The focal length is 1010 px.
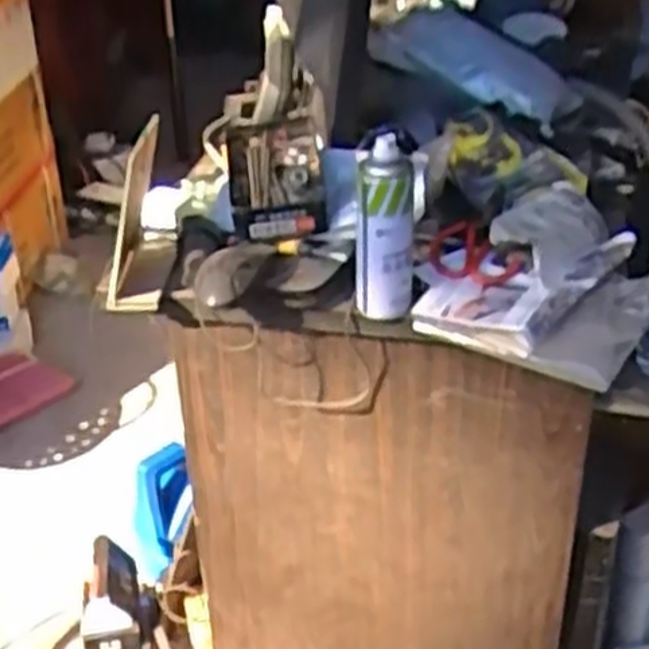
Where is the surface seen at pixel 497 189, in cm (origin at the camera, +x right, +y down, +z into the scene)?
(18.2, -14.2, 106.7)

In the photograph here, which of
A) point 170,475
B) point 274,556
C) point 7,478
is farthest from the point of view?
point 7,478

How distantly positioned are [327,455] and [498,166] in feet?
1.192

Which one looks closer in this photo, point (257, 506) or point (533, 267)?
point (533, 267)

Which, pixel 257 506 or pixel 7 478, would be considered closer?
pixel 257 506

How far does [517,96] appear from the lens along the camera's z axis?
3.987 ft

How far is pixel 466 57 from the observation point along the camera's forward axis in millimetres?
1210

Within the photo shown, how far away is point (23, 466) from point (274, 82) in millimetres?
1045

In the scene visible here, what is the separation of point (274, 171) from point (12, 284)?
1225mm

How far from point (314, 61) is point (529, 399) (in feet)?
1.370

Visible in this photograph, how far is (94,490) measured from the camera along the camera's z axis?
6.434 ft

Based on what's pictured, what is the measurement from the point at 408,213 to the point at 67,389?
1.304m

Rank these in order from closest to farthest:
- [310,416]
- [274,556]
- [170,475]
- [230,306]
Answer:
[230,306], [310,416], [274,556], [170,475]

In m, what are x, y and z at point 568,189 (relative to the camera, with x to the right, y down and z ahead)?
(0.253, -0.140, 1.051)

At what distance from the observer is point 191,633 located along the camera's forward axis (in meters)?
1.439

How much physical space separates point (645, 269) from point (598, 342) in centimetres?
12.6

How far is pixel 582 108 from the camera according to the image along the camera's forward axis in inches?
51.27

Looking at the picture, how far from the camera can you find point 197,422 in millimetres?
1140

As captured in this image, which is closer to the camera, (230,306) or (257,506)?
(230,306)

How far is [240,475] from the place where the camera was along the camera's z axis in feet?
3.770

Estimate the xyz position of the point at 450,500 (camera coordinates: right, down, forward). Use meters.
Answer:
(0.136, 0.190, 1.083)

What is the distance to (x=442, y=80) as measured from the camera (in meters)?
1.201

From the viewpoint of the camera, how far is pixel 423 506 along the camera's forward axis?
110.1 cm
